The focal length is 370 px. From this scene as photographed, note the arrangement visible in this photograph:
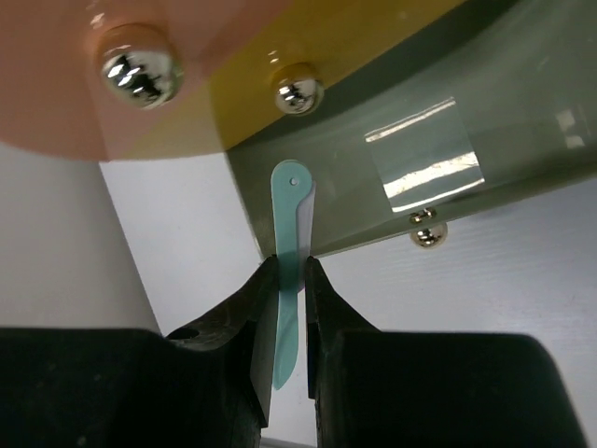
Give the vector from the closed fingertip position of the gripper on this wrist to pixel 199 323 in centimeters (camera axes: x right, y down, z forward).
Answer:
(-1.9, 0.4, -6.6)

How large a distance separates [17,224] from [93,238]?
0.337 feet

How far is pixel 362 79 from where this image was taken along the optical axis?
259mm

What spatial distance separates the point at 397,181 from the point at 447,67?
8.6 cm

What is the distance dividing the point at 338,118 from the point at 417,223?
10.3 cm

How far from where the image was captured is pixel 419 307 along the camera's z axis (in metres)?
0.301

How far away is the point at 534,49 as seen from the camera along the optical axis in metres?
0.217

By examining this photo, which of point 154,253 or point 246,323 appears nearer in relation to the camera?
point 246,323

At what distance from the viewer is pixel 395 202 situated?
289 mm

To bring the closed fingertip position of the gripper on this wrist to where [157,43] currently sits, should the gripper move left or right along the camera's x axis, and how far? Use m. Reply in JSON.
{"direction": "left", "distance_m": 0.036}

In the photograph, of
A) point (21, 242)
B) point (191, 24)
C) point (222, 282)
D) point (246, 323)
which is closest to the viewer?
point (246, 323)

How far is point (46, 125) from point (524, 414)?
0.521 ft

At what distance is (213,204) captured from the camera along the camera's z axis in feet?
1.412

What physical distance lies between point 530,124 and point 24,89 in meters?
0.255

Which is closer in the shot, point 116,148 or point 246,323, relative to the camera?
point 246,323

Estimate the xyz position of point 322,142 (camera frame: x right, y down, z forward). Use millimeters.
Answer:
(12, -60, 281)

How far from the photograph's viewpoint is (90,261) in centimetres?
58.5

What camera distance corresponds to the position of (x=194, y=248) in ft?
1.547

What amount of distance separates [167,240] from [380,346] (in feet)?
1.689

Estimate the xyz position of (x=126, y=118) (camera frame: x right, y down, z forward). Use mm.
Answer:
(-72, -41, 145)

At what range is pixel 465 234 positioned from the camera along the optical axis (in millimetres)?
266

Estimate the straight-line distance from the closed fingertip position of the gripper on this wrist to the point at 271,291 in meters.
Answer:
0.036

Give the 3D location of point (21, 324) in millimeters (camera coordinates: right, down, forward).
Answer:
(-396, 143, 503)

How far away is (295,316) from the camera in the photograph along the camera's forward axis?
160 millimetres

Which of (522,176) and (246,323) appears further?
(522,176)

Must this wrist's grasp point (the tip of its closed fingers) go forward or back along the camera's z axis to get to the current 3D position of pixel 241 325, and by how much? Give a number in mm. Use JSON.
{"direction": "back", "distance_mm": 68}

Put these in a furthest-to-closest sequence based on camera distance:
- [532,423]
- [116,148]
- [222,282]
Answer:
[222,282] > [116,148] > [532,423]
